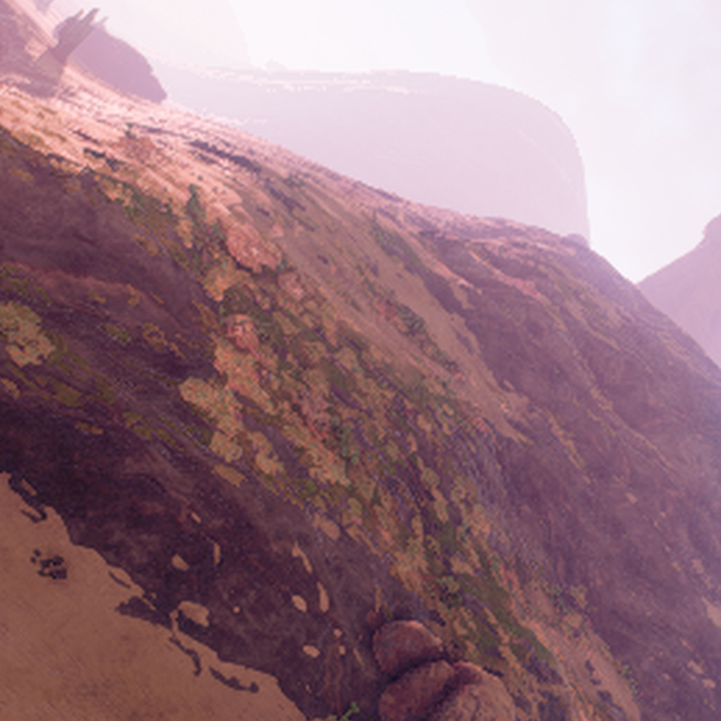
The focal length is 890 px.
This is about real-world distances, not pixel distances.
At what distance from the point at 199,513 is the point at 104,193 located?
931 centimetres

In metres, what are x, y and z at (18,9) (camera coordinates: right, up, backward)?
(-22.14, 23.20, -67.88)

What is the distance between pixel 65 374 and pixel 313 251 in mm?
16454

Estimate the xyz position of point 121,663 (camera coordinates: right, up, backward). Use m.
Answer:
(-4.15, -5.47, -16.48)

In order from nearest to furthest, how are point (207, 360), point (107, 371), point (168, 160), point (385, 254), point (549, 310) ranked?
point (107, 371) < point (207, 360) < point (168, 160) < point (385, 254) < point (549, 310)

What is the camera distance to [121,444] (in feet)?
64.6

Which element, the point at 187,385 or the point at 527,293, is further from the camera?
the point at 527,293

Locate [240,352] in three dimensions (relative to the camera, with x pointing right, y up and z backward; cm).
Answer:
(-300, 12, -2495)

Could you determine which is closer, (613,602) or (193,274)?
(193,274)

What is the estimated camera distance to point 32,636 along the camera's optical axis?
15397 mm

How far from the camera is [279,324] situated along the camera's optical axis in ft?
90.8

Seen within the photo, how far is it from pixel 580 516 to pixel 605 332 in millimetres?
19703

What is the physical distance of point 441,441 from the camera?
31.8 m

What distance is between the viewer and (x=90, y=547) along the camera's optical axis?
59.5 feet

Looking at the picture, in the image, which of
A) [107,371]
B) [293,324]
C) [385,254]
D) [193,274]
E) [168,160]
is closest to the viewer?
[107,371]

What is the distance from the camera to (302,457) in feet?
76.8

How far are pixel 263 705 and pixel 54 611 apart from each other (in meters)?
4.69

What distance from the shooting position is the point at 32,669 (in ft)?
48.2

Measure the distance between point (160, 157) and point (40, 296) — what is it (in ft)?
29.4

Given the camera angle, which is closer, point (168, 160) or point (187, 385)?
point (187, 385)

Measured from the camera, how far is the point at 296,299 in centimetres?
2943

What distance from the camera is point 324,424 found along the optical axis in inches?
997

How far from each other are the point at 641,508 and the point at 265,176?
24.1 m
